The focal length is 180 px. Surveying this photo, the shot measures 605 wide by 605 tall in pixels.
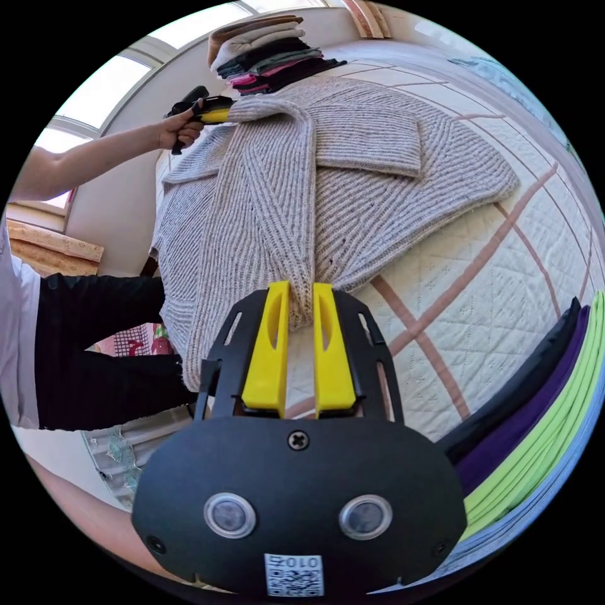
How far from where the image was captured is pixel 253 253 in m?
0.173

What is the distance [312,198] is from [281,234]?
0.048 metres

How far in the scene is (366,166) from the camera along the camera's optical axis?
5.44 inches

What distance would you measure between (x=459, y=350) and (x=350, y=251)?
13.7cm

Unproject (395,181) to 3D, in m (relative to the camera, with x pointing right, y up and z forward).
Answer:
(0.093, 0.130, 0.136)

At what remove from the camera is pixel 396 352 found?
0.142m

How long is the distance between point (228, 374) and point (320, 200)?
173mm

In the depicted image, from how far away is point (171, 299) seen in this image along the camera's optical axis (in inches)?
9.83

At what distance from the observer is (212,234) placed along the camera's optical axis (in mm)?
197

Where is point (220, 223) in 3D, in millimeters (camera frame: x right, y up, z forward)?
(-105, 109, 195)

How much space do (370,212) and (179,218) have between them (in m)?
0.331

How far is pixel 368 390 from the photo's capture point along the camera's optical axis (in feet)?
0.212

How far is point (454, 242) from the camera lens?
0.412 feet

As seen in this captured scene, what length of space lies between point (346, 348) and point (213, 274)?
18.1cm

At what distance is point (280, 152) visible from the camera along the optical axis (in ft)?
0.554

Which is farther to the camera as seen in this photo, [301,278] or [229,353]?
[301,278]

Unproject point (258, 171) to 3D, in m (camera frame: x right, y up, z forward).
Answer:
(-0.055, 0.171, 0.175)

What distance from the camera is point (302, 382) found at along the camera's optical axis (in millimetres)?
167

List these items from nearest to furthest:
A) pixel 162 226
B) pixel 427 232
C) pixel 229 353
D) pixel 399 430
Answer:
pixel 399 430
pixel 229 353
pixel 427 232
pixel 162 226

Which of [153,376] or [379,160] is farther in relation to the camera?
[153,376]

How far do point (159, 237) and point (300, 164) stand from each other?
0.341 meters

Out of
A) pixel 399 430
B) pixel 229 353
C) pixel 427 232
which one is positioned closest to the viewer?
pixel 399 430

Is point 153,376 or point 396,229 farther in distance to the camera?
point 153,376
